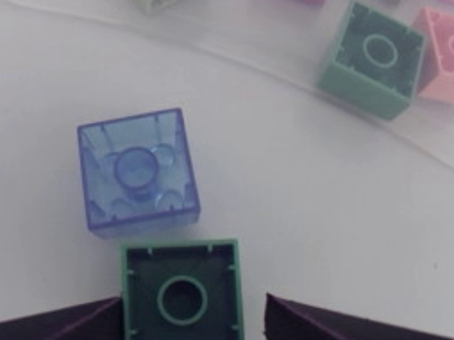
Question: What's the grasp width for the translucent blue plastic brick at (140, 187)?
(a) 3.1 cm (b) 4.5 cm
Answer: a

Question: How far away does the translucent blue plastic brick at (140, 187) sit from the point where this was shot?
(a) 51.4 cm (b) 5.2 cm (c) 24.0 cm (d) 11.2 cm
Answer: d

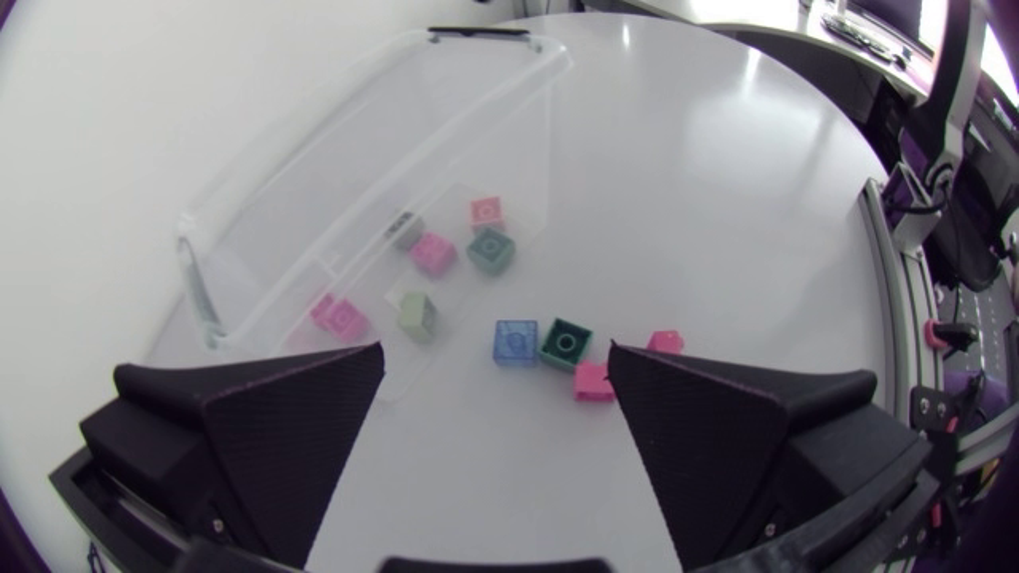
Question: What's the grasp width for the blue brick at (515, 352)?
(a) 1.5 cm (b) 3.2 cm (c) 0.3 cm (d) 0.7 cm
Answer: b

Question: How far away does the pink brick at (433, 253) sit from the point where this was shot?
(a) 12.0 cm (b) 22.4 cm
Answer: b

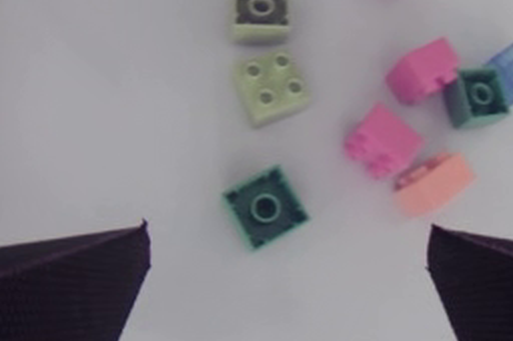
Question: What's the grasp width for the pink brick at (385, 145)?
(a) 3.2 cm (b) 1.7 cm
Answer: a

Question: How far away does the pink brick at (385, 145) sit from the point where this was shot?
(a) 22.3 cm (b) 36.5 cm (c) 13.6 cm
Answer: a

